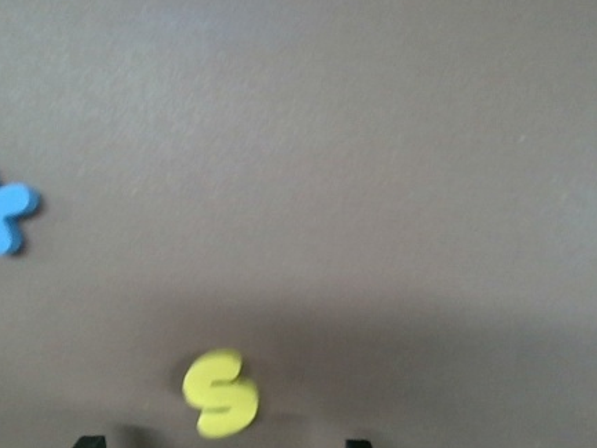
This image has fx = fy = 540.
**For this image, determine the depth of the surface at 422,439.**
approximately 17.0 cm

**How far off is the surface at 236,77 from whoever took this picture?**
approximately 16.7 cm

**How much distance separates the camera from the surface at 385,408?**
approximately 16.9 cm

